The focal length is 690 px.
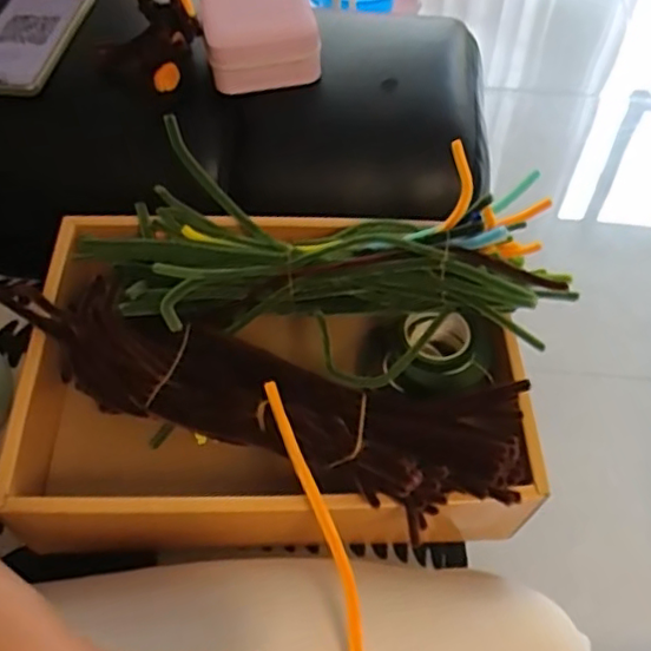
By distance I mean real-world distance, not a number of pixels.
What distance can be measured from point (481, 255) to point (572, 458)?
60.1cm

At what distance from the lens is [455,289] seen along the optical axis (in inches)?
18.19

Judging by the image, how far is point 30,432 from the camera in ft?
1.644

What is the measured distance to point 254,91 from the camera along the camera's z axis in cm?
60.4

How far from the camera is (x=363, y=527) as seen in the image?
1.663 feet

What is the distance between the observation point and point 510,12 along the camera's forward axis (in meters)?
2.590

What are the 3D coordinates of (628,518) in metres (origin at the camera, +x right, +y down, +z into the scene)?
(0.407, 0.259, 0.917)

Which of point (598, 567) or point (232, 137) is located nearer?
point (232, 137)

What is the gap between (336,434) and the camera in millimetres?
437

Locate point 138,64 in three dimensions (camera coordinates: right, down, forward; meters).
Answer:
(-0.159, -0.223, 0.588)

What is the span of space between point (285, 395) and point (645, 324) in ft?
2.765

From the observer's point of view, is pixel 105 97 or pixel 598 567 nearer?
pixel 105 97

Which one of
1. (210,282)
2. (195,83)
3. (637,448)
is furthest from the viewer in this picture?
(637,448)

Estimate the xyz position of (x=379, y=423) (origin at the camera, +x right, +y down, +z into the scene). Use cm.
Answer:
(3.5, 6.3, 44.4)

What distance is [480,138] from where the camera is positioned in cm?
61.5

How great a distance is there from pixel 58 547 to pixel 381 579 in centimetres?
21.6

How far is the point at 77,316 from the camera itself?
0.463 m

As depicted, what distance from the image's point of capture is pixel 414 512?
416mm

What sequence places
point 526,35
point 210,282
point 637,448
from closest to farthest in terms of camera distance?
point 210,282 < point 637,448 < point 526,35

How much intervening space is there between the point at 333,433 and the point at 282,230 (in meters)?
0.187

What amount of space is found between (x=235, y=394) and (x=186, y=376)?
3.7cm

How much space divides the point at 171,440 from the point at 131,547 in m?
0.076

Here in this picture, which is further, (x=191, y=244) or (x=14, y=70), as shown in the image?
(x=14, y=70)
